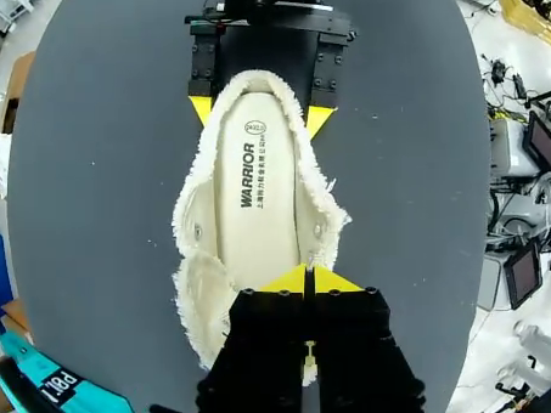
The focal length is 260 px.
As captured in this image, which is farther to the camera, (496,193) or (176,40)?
(496,193)

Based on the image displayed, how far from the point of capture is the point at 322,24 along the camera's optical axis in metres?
0.14

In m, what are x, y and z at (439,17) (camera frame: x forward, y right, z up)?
(0.212, 0.205, 0.240)

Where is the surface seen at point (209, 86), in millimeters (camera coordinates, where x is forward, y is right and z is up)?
(185, -55, 93)

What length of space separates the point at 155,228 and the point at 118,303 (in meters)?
0.11

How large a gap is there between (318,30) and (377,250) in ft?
0.64

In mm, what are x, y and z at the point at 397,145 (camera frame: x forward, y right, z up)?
(221, 116, 57)

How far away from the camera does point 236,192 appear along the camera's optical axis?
20.4 centimetres

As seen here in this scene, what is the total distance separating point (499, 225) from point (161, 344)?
1229 mm

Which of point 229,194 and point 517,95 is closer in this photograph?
point 229,194

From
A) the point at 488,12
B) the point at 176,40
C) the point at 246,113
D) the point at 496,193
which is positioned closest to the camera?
the point at 246,113

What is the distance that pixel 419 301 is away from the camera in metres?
0.23

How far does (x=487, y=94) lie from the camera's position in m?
0.94

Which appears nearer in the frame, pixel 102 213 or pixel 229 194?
pixel 229 194

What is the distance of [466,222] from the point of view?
0.22 meters

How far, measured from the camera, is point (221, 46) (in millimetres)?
222

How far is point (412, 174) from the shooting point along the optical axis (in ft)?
0.73

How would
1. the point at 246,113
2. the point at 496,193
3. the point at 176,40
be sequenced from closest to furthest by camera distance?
1. the point at 246,113
2. the point at 176,40
3. the point at 496,193

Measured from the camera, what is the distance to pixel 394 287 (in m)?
0.23

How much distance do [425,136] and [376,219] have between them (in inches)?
3.92

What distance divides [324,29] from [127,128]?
0.695 feet

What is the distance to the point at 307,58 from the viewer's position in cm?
22.0

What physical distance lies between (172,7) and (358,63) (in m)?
0.23
